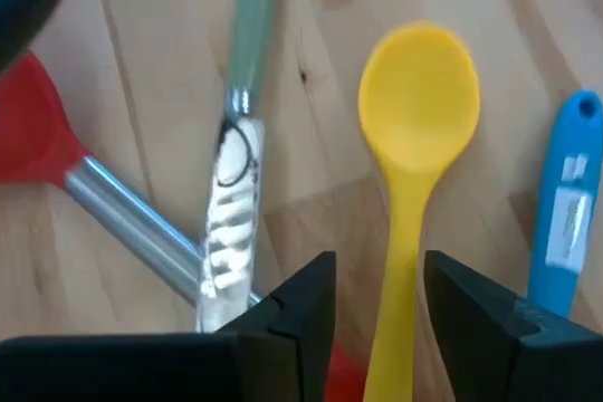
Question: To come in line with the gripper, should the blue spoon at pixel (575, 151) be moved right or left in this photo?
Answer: Left

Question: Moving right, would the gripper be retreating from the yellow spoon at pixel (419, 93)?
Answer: No

